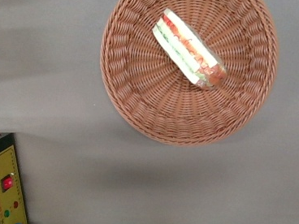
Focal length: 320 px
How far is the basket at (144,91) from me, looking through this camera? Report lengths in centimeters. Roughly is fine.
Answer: About 59 centimeters.
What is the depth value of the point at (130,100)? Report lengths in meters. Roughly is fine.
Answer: Approximately 0.58 meters.
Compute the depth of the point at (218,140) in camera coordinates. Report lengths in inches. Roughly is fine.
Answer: 22 inches.
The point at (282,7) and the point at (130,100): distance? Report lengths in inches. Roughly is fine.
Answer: Somewhere around 12 inches.
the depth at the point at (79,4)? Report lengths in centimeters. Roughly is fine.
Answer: It's about 59 centimeters away.
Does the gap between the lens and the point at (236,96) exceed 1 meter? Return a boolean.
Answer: false
